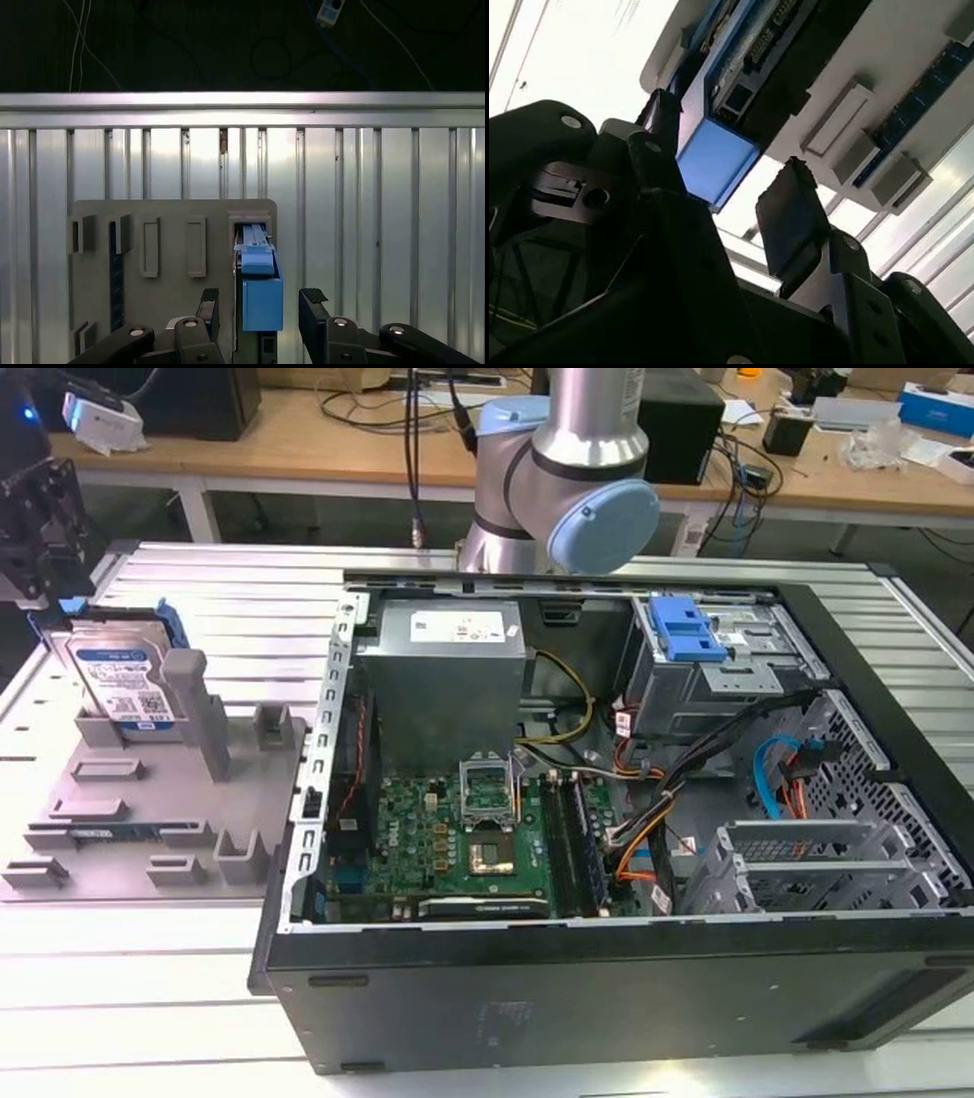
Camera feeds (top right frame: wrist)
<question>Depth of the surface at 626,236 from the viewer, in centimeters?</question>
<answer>9.5cm</answer>
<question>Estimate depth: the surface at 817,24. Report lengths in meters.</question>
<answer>0.132m</answer>
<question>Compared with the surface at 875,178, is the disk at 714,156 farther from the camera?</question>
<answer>nope</answer>
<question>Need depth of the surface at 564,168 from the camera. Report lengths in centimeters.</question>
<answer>9.6cm</answer>
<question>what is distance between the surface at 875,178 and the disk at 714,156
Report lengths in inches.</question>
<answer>8.4in</answer>
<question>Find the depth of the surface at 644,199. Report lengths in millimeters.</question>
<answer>93mm</answer>
